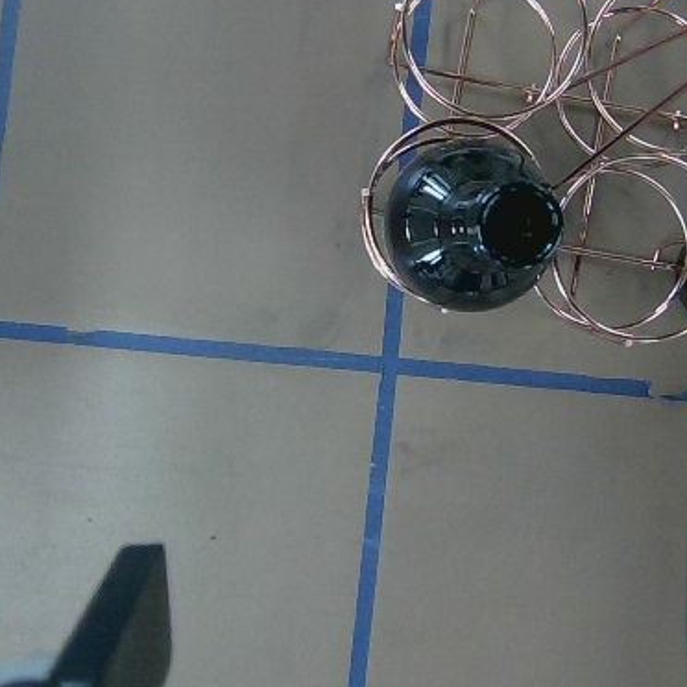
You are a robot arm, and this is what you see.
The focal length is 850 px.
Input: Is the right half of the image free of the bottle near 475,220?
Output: no
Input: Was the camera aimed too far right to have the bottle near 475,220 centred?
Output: no
